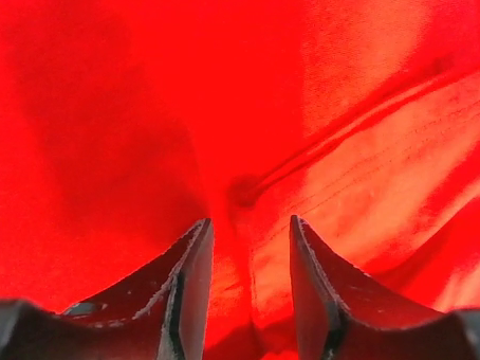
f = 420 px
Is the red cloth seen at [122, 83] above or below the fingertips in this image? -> above
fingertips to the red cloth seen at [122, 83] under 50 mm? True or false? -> false
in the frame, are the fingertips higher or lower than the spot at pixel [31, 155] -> lower
